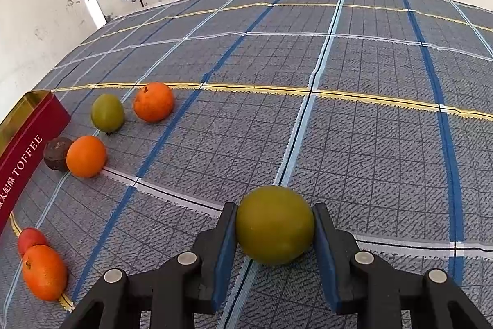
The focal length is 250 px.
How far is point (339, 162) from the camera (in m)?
0.149
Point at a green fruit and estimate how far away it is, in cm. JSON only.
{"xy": [274, 225], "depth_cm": 10.0}
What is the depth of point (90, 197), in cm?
16.3
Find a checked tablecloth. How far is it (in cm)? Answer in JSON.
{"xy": [379, 122], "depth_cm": 16.5}
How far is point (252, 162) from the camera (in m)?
0.161
